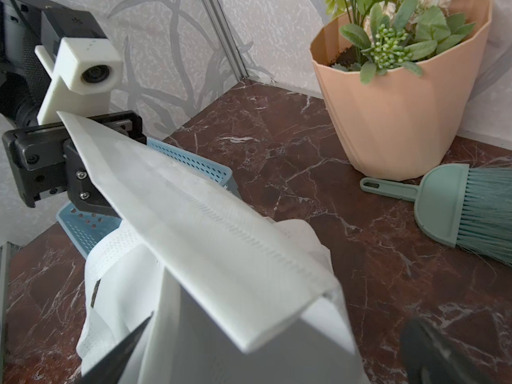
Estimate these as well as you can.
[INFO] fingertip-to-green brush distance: 33.0 cm
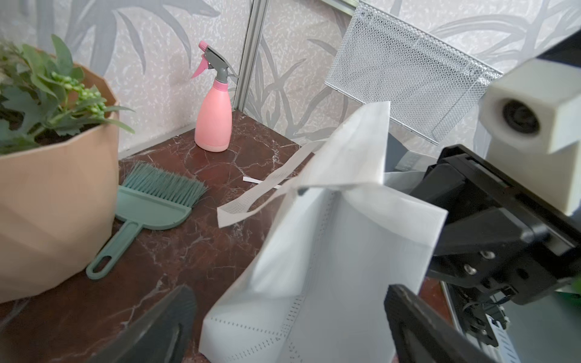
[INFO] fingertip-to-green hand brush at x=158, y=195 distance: 33.9 cm
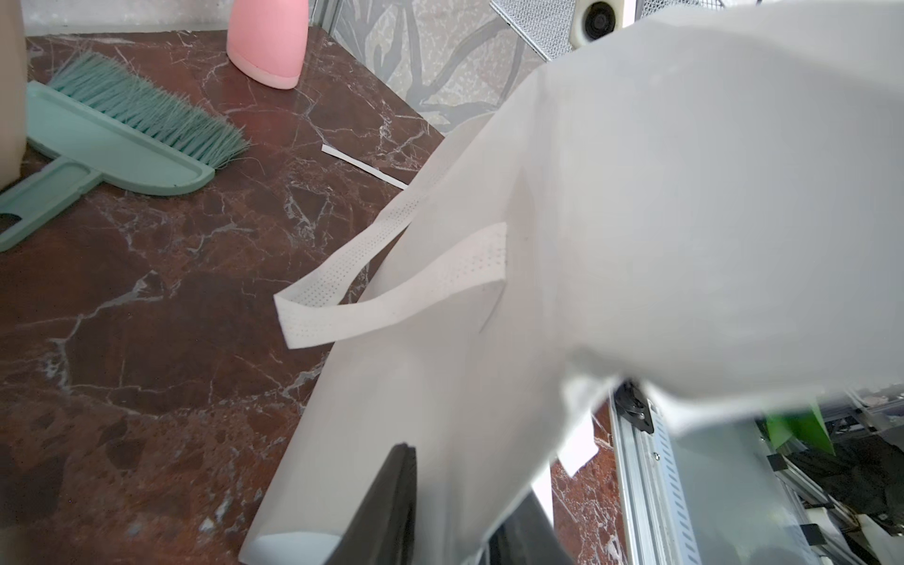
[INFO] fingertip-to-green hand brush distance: 35.1 cm
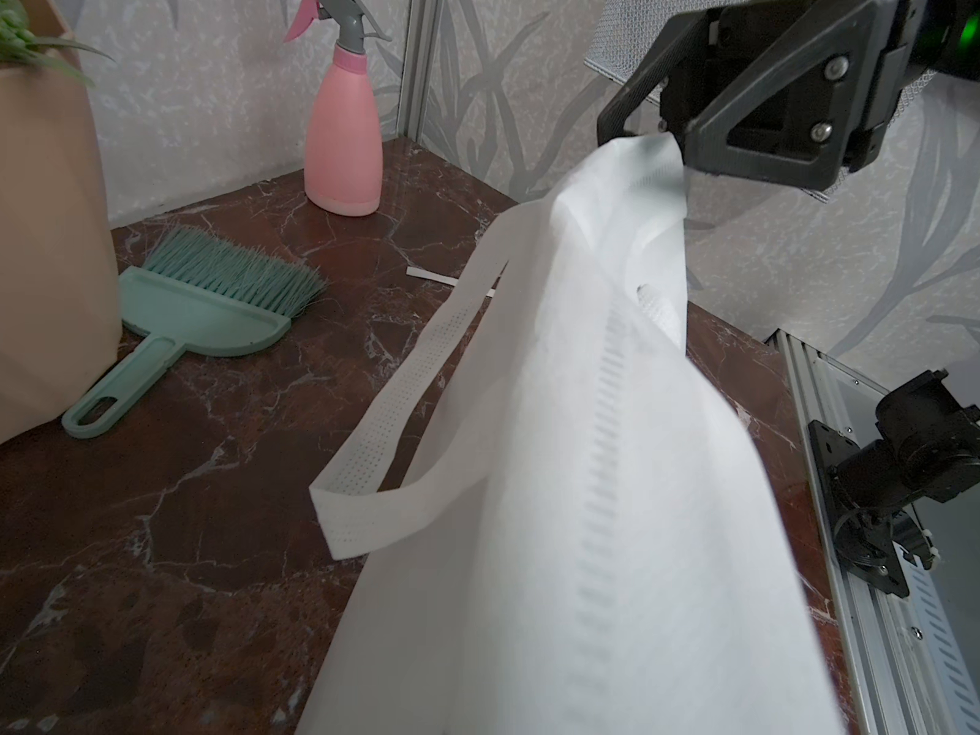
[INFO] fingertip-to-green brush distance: 36.4 cm
